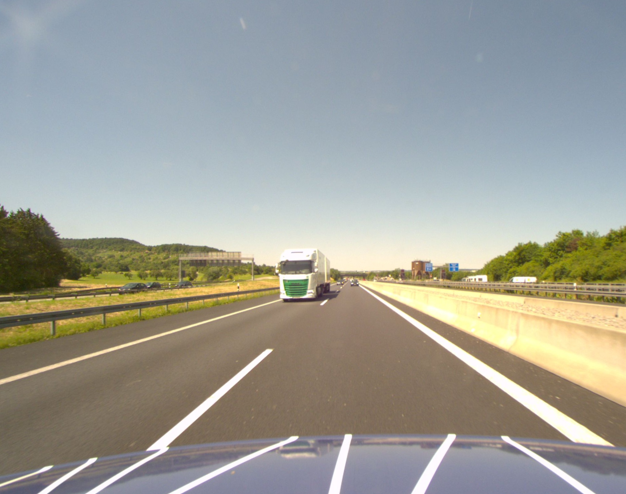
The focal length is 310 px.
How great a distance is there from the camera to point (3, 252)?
60721 millimetres

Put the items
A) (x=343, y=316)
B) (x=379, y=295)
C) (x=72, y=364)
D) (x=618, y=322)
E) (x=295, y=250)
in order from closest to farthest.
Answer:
(x=618, y=322) → (x=72, y=364) → (x=343, y=316) → (x=295, y=250) → (x=379, y=295)

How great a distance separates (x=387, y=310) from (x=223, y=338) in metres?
8.28

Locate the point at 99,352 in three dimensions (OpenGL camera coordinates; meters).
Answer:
(-5.20, -2.68, -8.03)

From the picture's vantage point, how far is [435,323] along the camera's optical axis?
32.4ft

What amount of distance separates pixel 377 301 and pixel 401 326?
34.7 ft

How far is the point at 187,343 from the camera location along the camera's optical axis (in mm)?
8664

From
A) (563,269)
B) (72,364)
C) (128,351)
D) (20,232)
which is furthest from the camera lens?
(20,232)

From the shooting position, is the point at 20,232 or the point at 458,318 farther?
the point at 20,232

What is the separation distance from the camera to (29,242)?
262 ft

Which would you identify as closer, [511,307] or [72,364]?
[72,364]

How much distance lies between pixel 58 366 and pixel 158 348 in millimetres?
1919

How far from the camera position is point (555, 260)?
63496 mm

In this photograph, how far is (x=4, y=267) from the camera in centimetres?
6100

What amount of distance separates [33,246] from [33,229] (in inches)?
303

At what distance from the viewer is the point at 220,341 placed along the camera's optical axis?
877cm

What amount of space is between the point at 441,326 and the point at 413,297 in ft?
19.4

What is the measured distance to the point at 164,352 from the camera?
7.59 metres

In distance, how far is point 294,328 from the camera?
10.5 m

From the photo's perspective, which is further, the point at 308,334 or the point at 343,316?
the point at 343,316

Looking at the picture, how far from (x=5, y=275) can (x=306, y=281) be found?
7044 centimetres

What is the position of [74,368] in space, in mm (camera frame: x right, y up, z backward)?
(-4793, -2528, -6634)

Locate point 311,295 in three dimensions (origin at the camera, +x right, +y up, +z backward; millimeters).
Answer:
(43, -3493, -21365)
